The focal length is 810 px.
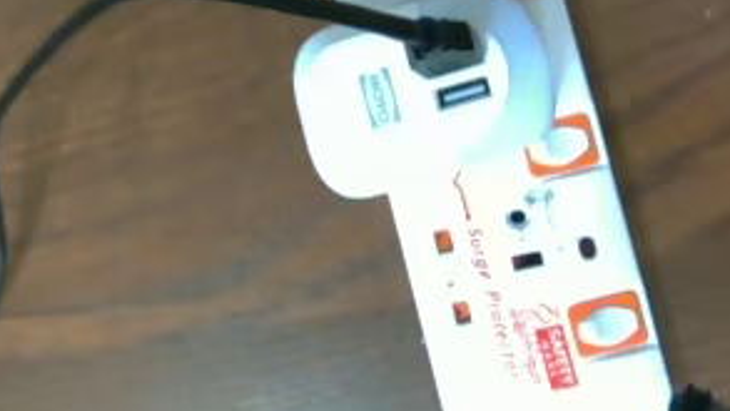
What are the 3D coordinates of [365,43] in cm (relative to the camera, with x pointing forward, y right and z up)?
(22.2, -0.1, 4.4)

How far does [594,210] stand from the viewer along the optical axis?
0.25m

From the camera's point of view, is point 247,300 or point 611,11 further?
point 247,300

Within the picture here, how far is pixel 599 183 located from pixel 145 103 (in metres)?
0.16

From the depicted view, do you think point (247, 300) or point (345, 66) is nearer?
point (345, 66)

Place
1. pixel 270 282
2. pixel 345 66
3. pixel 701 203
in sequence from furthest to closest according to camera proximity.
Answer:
pixel 270 282
pixel 701 203
pixel 345 66

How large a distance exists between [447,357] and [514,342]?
2.0 cm

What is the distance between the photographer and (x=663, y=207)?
270 millimetres

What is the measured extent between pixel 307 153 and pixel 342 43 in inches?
2.71

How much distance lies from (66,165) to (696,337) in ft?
0.74

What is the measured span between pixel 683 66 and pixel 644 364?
92 millimetres

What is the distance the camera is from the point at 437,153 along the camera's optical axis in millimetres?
222

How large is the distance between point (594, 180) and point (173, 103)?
5.75 inches

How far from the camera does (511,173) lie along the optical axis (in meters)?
0.25

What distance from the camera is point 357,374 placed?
0.28 metres

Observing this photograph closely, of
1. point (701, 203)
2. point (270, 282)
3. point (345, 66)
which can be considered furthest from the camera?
point (270, 282)

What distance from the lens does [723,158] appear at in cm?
26.7

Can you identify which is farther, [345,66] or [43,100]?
[43,100]

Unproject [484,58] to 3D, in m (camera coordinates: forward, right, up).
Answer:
(0.216, 0.030, 0.038)

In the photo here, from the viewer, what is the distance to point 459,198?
252 mm

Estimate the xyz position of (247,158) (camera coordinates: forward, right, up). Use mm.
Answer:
(289, -43, 17)

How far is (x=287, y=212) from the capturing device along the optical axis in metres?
0.29

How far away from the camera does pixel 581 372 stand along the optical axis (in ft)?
0.82
